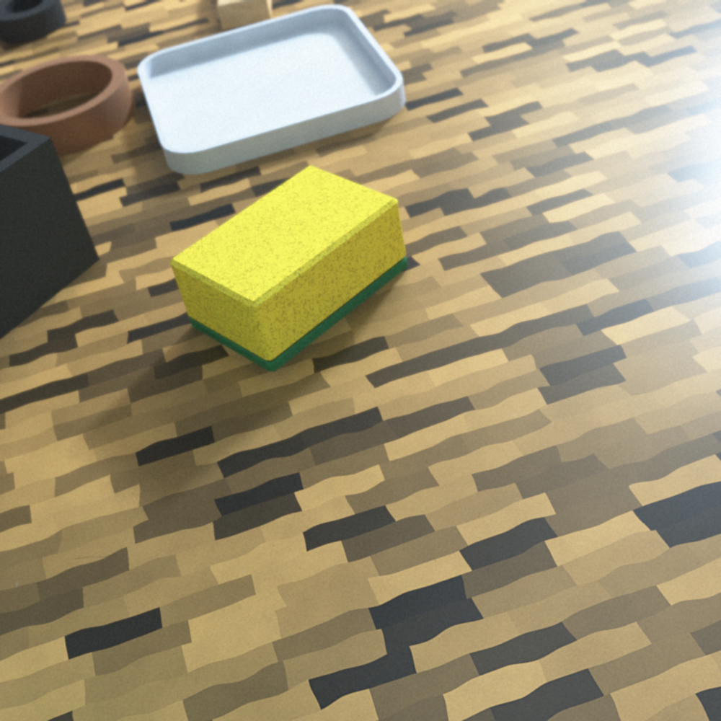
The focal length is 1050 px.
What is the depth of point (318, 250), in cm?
46.6
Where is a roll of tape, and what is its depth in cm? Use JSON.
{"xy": [29, 19], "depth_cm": 79.1}
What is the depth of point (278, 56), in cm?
70.6
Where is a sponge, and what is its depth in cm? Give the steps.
Position in the image: (291, 265)
Edge pixels: (199, 331), (395, 199)
Size in pixels = sqrt((395 - 199)^2 + (331 - 199)^2) = 236 px
Actual size ≈ 11.1 cm
Depth = focal length * actual size / size in pixels = 1050 * 11.1 / 236 = 49.4 cm
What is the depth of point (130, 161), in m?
0.638
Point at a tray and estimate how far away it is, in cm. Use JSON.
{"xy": [268, 89], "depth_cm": 67.3}
